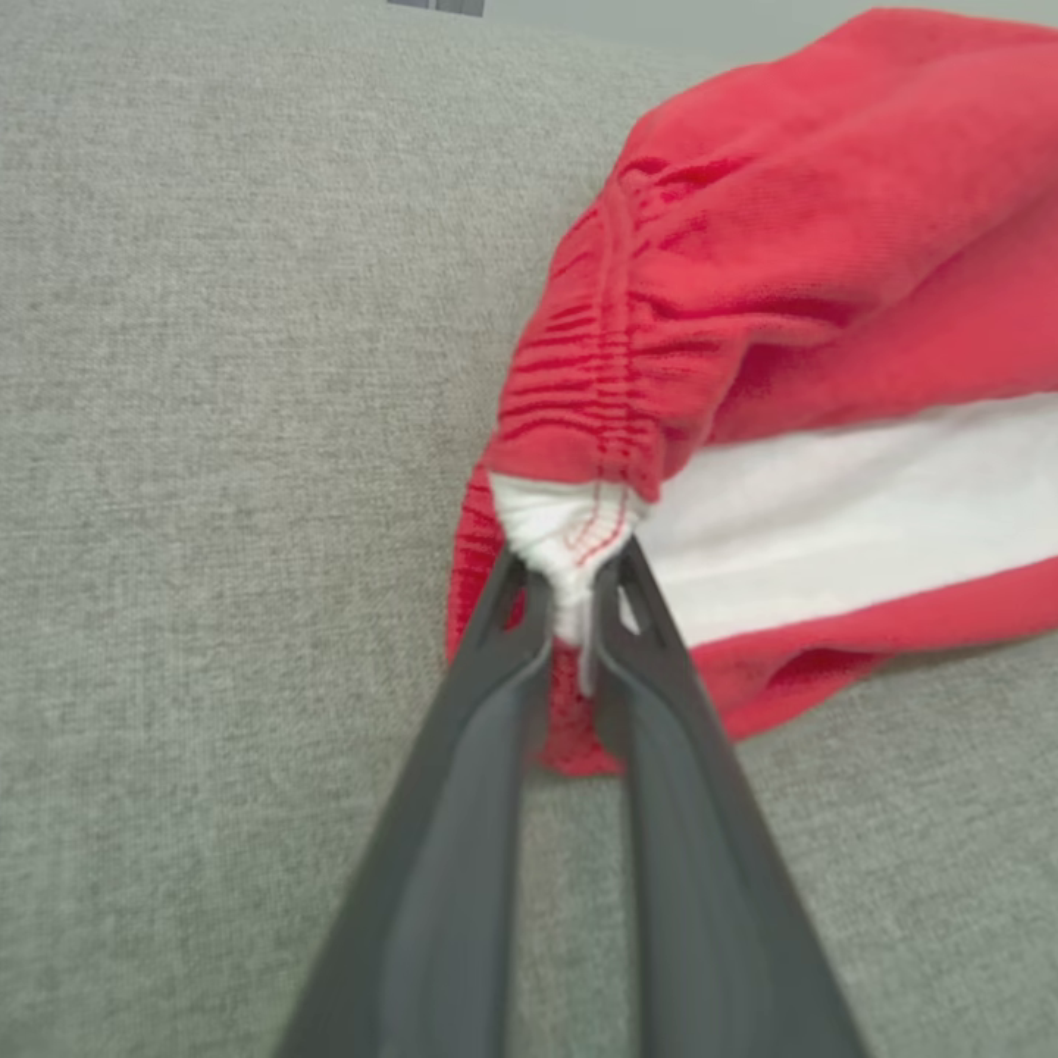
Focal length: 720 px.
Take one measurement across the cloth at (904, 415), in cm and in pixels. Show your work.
Real span ≈ 12.9 cm
Opposite edges: (781, 61), (983, 641)
Span in pixels = √((983 - 781)² + (641 - 61)²) = 614 px
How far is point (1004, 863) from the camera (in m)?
0.120
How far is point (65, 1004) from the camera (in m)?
0.082
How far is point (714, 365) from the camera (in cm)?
9.6
